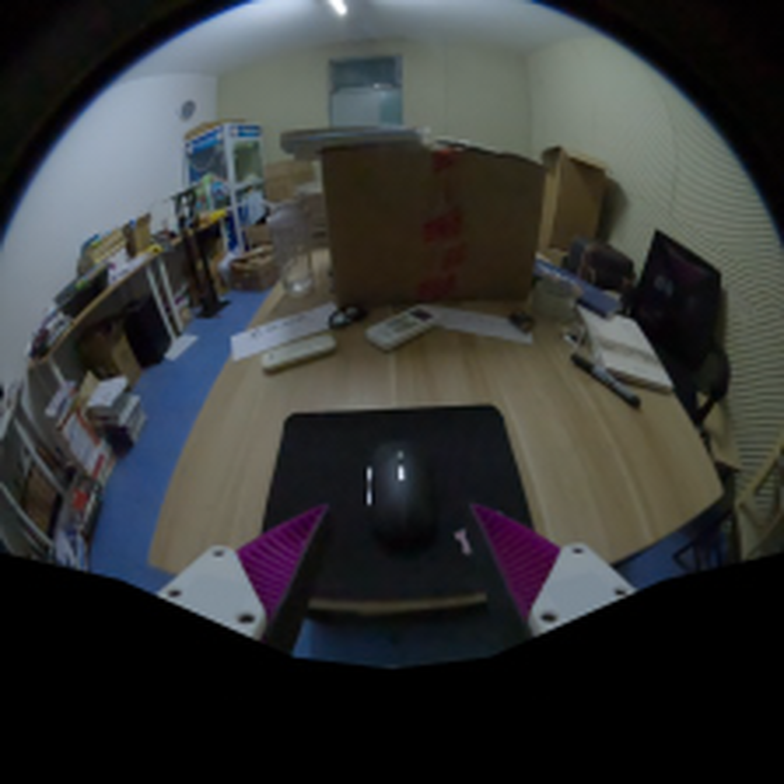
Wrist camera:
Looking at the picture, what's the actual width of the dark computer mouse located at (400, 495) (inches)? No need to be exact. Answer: 2 inches
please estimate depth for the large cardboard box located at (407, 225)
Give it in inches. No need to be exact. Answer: 18 inches
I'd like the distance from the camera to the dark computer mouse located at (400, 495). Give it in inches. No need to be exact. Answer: 10 inches
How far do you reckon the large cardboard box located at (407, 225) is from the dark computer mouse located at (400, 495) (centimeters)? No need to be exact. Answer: 43 centimeters
